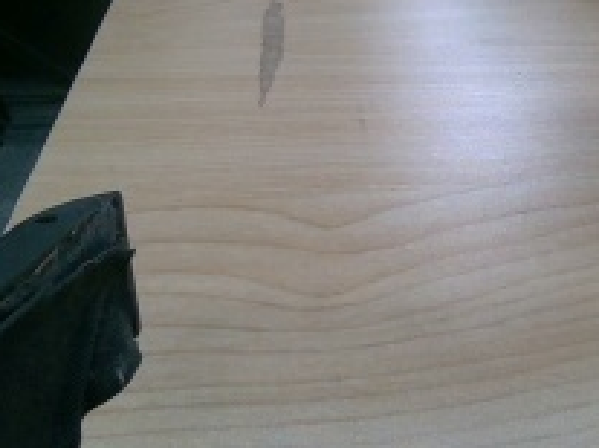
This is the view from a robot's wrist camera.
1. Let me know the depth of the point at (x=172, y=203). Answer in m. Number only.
0.183
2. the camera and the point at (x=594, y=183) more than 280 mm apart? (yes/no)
No.
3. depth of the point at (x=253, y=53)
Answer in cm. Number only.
24.7
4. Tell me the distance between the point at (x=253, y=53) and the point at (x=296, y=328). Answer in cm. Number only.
13.5
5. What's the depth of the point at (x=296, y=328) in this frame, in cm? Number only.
14.8
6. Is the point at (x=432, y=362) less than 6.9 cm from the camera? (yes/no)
No.
